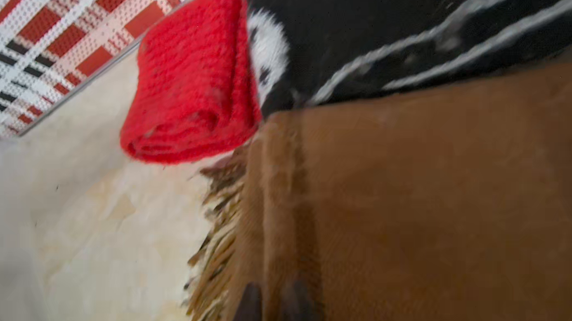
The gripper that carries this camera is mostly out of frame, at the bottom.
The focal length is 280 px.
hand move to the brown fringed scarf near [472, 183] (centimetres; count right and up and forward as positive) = (7, 3, 2)
